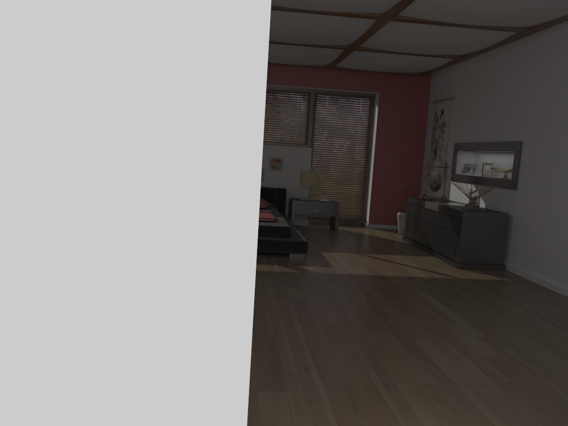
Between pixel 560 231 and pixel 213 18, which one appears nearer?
pixel 213 18

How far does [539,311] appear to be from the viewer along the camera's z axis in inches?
154

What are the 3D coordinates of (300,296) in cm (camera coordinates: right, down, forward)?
(13, 65, 389)

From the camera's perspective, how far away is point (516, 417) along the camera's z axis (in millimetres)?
2221

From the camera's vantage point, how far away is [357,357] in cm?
278

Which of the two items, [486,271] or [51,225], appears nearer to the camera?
[51,225]

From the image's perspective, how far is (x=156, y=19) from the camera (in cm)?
123

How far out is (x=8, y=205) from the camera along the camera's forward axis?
125cm

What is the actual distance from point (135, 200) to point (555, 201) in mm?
4439

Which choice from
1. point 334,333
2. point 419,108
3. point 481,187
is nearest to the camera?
point 334,333

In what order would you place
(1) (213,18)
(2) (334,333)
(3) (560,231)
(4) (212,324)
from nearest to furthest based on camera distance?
(1) (213,18), (4) (212,324), (2) (334,333), (3) (560,231)

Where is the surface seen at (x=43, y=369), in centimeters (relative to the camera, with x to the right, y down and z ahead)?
(-63, 41, 131)

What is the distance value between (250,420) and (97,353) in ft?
3.11

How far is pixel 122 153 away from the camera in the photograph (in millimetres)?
1263

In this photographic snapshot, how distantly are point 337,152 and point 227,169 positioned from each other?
6.78 meters

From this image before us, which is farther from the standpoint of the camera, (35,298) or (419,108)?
(419,108)

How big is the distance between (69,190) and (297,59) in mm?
5700

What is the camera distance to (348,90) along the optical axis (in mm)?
7714

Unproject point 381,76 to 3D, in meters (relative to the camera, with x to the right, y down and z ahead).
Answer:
(1.49, -2.09, 7.69)

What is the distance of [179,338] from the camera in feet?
4.38

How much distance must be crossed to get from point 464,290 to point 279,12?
9.83 ft

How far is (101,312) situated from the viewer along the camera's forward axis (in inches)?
51.5

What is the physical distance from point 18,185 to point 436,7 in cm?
379
